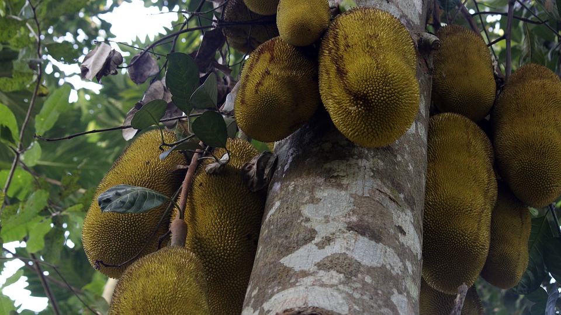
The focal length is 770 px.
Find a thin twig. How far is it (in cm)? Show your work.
Location: (108, 129)
Edges: (34, 137), (201, 114)
Size in pixels = sqrt((201 - 34)^2 + (137 - 114)^2) = 169 px
True size ≈ 38.6 cm
Depth = focal length * true size / size in pixels = 770 * 38.6 / 169 = 175.9 cm
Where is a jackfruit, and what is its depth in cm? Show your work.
Location: (456, 202)
Edges: (452, 293), (459, 114)
Size in pixels = sqrt((459 - 452)^2 + (293 - 114)^2) = 179 px
True size ≈ 37.3 cm
Depth = focal length * true size / size in pixels = 770 * 37.3 / 179 = 160.5 cm
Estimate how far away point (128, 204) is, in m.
1.507
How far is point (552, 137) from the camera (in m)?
1.720
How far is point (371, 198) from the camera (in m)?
1.364
